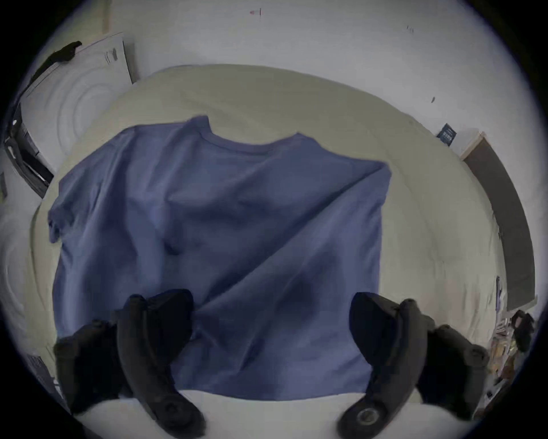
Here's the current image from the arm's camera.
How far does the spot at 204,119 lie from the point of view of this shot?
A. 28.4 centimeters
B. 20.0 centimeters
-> B
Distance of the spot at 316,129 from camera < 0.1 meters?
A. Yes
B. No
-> B
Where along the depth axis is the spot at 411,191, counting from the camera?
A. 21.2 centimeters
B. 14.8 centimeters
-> A
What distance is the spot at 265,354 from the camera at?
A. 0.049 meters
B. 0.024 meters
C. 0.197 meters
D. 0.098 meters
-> D
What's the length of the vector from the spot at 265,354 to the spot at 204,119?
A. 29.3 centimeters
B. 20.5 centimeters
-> A
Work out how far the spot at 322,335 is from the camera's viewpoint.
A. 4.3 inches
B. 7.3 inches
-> A
